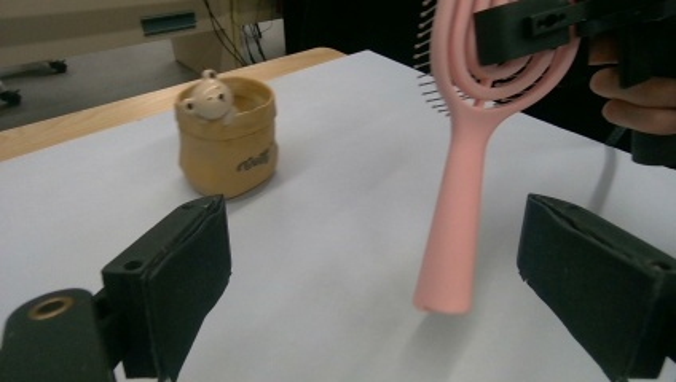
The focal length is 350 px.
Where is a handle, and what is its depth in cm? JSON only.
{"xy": [442, 296], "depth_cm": 16.8}
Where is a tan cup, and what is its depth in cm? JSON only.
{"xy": [228, 152], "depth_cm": 26.6}
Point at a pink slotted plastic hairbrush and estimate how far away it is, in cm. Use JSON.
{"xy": [487, 91], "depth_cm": 16.3}
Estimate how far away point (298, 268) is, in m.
0.251
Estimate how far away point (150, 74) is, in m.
1.803
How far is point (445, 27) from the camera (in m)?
0.152
